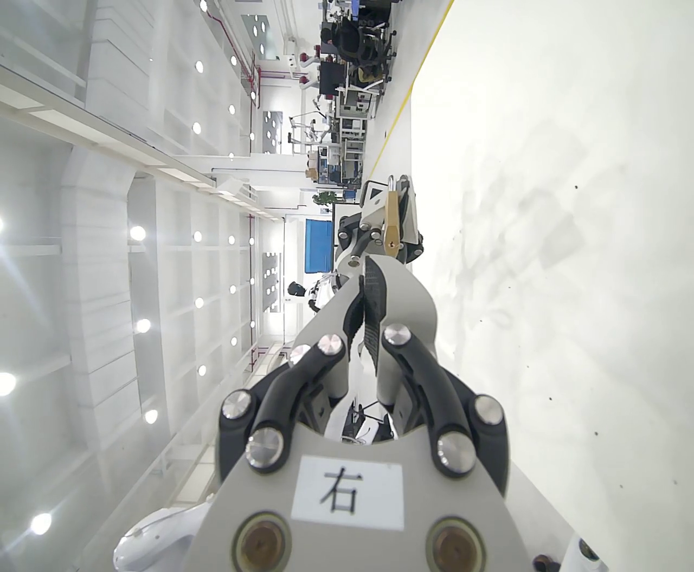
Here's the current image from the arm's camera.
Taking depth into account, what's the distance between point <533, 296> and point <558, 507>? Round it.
about 0.2 meters
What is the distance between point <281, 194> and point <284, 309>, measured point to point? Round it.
about 2.7 meters
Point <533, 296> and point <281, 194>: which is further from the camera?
point <281, 194>
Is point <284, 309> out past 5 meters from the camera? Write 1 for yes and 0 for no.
1
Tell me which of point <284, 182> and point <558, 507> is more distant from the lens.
point <284, 182>
